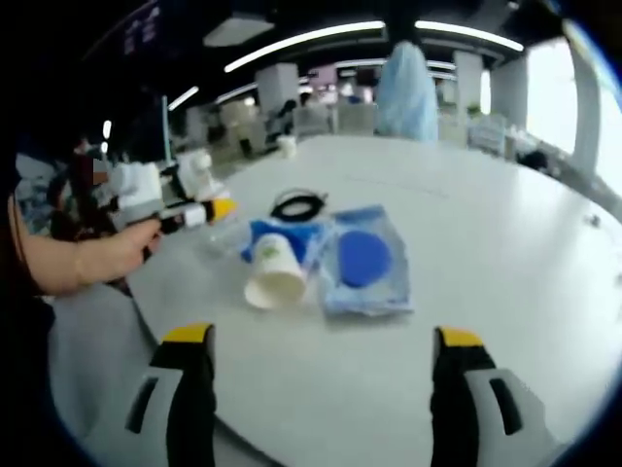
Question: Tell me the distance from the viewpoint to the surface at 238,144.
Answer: 173.4 inches

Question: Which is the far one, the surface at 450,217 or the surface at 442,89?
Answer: the surface at 442,89

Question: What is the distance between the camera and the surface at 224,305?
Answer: 10.3 inches

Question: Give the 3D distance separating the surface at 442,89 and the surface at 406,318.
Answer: 229.0 inches

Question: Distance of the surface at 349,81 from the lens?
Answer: 122.1 inches

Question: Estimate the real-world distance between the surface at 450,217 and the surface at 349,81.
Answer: 158.7 inches

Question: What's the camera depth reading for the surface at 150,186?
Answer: 7.3 inches

